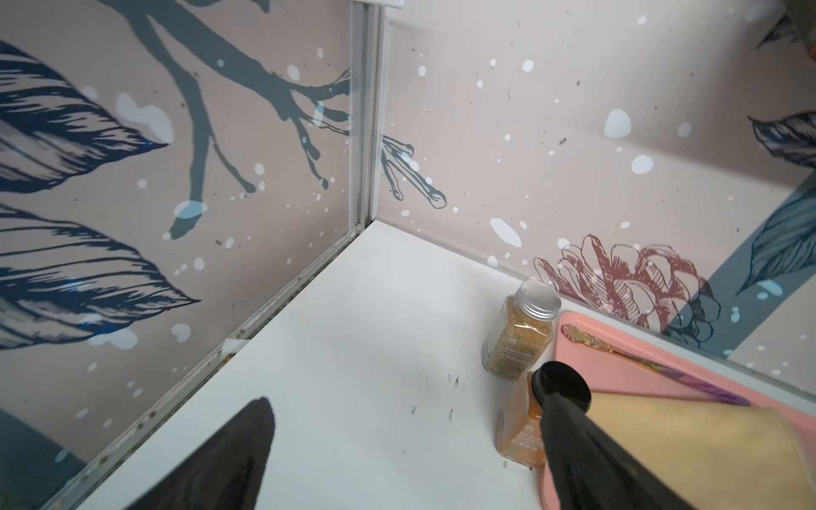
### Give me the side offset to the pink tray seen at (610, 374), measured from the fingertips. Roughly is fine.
right: 0.26 meters

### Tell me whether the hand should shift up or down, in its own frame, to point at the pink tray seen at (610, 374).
down

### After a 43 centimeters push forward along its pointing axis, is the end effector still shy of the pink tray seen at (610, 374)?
no

